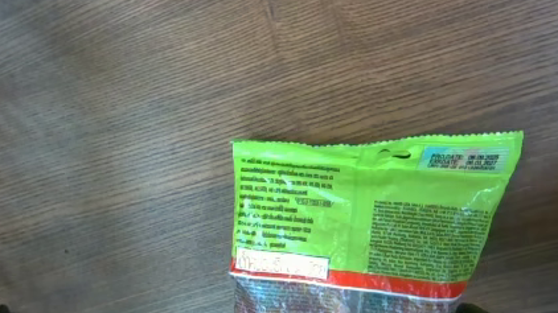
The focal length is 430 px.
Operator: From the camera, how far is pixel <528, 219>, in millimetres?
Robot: 251 millimetres.
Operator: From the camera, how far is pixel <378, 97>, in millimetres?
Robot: 249 millimetres.
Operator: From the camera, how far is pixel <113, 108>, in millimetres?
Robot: 254 millimetres.
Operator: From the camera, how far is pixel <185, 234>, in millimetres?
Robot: 258 millimetres.
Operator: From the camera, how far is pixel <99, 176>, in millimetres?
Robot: 257 millimetres.
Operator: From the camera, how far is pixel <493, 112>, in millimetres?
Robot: 247 millimetres.
